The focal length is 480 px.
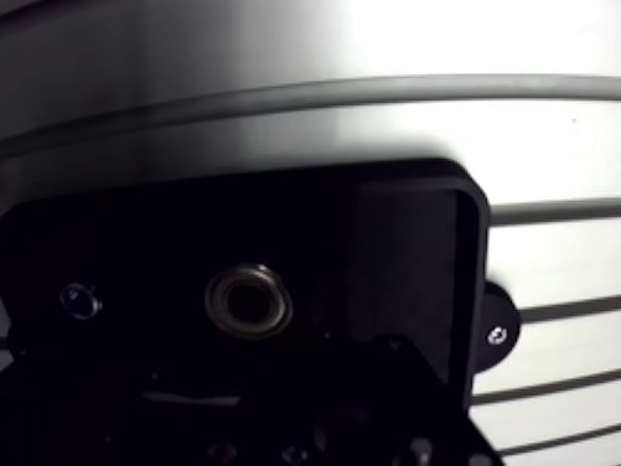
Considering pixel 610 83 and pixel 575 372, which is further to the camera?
pixel 575 372

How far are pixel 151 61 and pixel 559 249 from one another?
174mm

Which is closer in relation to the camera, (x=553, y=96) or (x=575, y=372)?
(x=553, y=96)

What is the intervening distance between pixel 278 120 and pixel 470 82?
6.9 centimetres

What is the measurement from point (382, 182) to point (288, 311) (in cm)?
6.1

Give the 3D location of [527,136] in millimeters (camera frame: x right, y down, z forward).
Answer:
(79, -36, 158)

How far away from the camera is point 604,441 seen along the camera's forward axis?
0.770 feet

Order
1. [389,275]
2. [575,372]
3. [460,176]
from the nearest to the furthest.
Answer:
[460,176] → [389,275] → [575,372]

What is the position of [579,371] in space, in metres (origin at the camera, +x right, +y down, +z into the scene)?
(0.137, 0.070, 0.207)

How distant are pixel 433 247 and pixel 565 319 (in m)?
0.082

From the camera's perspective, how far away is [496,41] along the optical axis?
0.144 metres

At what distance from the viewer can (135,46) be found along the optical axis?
14.9 cm

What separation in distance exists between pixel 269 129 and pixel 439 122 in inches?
2.32

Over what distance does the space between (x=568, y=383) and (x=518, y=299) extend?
74mm

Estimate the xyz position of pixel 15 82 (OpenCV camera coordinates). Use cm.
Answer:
(-11.6, -5.9, 15.3)

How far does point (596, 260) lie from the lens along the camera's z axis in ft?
0.589

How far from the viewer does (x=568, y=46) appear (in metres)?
0.142

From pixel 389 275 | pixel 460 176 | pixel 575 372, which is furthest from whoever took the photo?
pixel 575 372

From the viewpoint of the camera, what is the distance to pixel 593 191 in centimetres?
16.5

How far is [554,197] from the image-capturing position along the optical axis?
16.7cm

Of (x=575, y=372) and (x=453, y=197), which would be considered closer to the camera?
(x=453, y=197)

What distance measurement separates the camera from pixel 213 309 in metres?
0.177

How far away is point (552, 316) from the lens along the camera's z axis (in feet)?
0.640
